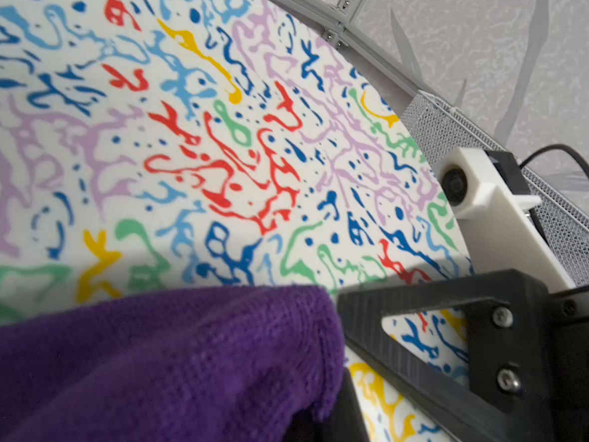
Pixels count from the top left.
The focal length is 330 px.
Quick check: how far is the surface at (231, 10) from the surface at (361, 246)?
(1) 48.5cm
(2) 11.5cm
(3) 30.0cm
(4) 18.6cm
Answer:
(2)
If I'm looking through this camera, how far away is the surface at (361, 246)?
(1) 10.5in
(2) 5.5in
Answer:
(2)
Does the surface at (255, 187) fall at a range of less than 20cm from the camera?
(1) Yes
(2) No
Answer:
(1)
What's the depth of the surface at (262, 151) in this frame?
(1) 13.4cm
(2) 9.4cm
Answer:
(1)
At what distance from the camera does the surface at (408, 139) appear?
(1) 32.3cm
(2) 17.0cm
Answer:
(2)
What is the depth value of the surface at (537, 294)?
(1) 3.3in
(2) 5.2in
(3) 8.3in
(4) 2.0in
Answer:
(2)
